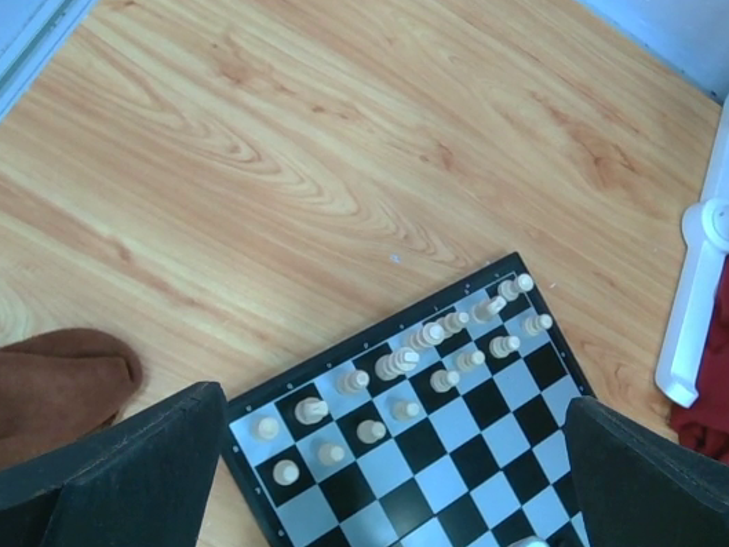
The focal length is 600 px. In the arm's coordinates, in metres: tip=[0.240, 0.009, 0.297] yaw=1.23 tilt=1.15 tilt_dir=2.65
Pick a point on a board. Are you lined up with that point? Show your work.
Board: at (386, 522)
Where the gripper would land if it went straight down: (267, 449)
Error right in the picture ~ 0.086 m
Error up in the picture ~ -0.048 m
Picture right, in the arm's axes = (cos(yaw), sin(yaw)) = (cos(1.23), sin(1.23)) = (0.334, 0.942)
Picture up, in the arm's axes = (-sin(yaw), cos(yaw)) = (-0.942, 0.334)
Move = error right * picture right + error up * picture up = 0.086 * (0.334, 0.942) + (-0.048) * (-0.942, 0.334) = (0.074, 0.065) m
New position = tip + move = (0.240, 0.009) + (0.074, 0.065) = (0.314, 0.074) m
Distance to move = sqrt(0.074**2 + 0.065**2) = 0.098 m
Lined up (within 0.02 m)? 0.098 >= 0.02, so no
